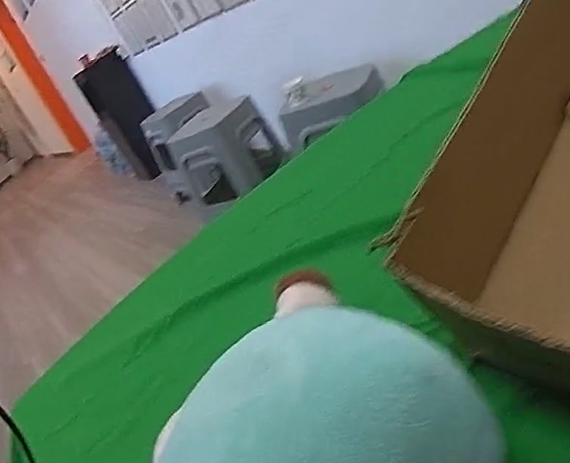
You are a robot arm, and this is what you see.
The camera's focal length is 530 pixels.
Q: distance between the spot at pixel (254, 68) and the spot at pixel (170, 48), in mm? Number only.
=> 777
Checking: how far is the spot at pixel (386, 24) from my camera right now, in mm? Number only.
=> 1736
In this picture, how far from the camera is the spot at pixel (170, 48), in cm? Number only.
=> 299.5
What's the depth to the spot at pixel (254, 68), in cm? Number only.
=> 252.1
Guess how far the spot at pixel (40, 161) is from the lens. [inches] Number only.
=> 253.6
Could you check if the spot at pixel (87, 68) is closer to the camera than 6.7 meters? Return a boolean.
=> true
